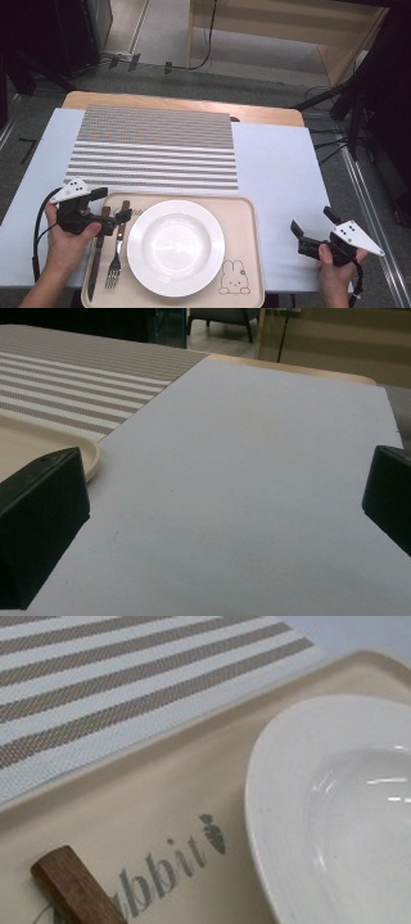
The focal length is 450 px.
<question>What distance is the plate near (370,867) from the camera at? (in cm) Answer in JSON.</question>
<answer>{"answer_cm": 22.2}</answer>
<question>Which one's further back, the surface at (211,747) or the surface at (83,620)? Answer in JSON.</question>
<answer>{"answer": "surface at (83,620)"}</answer>
<question>Looking at this photo, what's the depth of the surface at (360,716)? (in cm) Answer in JSON.</question>
<answer>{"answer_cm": 24.7}</answer>
<question>Distance from the surface at (259,809) to the plate near (370,867)? (in cm) Answer in JSON.</question>
<answer>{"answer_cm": 8.5}</answer>
<question>Tell me the distance from the camera to the surface at (376,703). (in cm) Answer in JSON.</question>
<answer>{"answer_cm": 25.8}</answer>
<question>What distance is the surface at (406,724) from the camera at? (in cm) Answer in JSON.</question>
<answer>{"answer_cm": 25.9}</answer>
